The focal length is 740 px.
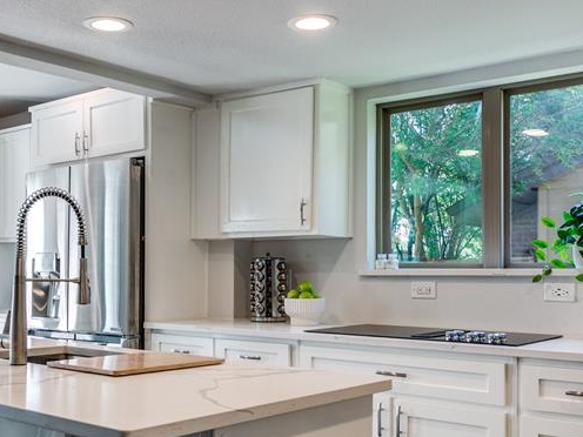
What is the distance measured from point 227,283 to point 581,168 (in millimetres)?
1868

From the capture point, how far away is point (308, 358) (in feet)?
10.6

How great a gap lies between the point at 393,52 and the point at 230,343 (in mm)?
1492

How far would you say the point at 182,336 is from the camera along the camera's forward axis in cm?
363

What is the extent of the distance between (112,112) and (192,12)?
4.74ft

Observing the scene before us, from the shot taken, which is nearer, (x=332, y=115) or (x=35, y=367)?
(x=35, y=367)

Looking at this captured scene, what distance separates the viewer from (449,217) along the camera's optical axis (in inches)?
147

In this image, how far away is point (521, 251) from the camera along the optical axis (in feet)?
11.6

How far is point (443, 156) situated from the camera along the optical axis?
379cm

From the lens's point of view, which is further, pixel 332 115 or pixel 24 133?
pixel 24 133

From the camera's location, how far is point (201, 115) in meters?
4.11

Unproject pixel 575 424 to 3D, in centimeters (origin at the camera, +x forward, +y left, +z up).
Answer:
(262, -97, -71)

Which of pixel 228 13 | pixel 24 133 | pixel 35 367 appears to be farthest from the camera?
pixel 24 133

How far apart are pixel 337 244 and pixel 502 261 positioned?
844mm

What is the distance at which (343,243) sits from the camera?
13.0 feet

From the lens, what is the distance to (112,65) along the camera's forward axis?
345 cm

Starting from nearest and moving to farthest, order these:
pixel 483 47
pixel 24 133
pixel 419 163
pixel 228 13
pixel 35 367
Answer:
pixel 35 367 < pixel 228 13 < pixel 483 47 < pixel 419 163 < pixel 24 133

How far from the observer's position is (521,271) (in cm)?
341

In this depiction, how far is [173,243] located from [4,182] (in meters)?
1.63

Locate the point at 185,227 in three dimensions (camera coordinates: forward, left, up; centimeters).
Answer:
(404, 59, -5)

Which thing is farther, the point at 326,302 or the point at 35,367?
the point at 326,302

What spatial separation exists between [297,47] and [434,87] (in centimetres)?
85

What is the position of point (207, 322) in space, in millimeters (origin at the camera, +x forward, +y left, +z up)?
(3794, 438, -540)
